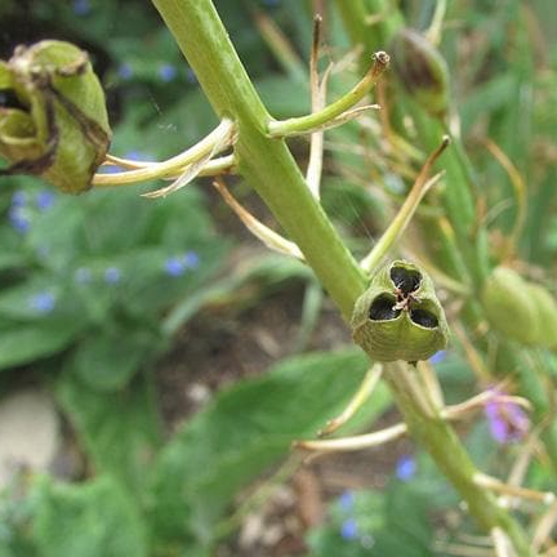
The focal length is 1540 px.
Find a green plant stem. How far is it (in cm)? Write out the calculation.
Position in the image: (334, 106)
Edge pixels: (271, 136), (388, 63)
Size in pixels = √((388 - 271)² + (136 - 63)²) = 138 px
True size ≈ 1.9 cm
Depth = focal length · true size / size in pixels = 1540 · 1.9 / 138 = 21.2 cm
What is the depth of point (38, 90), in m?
0.190
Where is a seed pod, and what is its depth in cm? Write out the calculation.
Position in the image: (44, 114)
Edge pixels: (10, 58), (89, 186)
Size in pixels = √((89 - 10)² + (186 - 58)²) = 150 px
True size ≈ 1.9 cm
Depth = focal length · true size / size in pixels = 1540 · 1.9 / 150 = 19.5 cm
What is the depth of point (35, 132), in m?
0.194
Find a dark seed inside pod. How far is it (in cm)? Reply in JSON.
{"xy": [0, 99], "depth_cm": 19.3}
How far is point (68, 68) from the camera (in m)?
0.190
